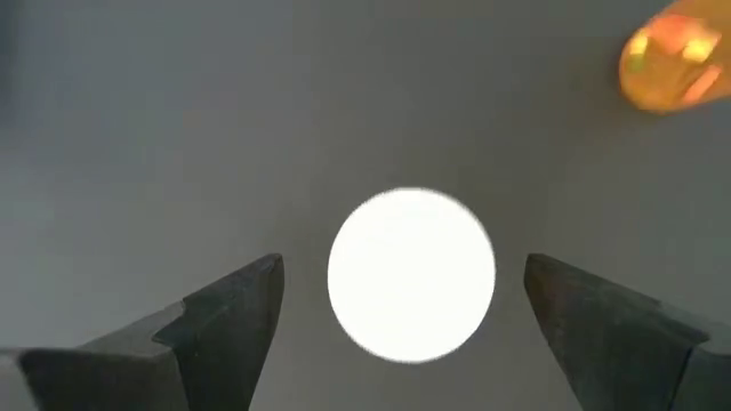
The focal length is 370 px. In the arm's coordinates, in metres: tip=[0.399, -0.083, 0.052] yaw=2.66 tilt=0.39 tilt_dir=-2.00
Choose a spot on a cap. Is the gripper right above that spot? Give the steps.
Cap: at (412, 274)
Going straight down, the gripper lands at: (402, 273)
Error right in the image ≈ 0.003 m
Error up in the image ≈ 0.001 m
Image right, in the arm's axes = (cos(yaw), sin(yaw)) = (cos(2.66), sin(2.66)) = (-0.886, 0.463)
Image up, in the arm's axes = (-sin(yaw), cos(yaw)) = (-0.463, -0.886)
Move = error right · image right + error up · image up = 0.003 · (-0.886, 0.463) + 0.001 · (-0.463, -0.886) = (-0.003, 0.001) m
Target = tip + move = (0.399, -0.083) + (-0.003, 0.001) = (0.396, -0.082) m
Length of the move = √((-0.003)² + 0.001²) = 0.003 m
Lined up (within 0.02 m)? 0.003 < 0.02, so yes
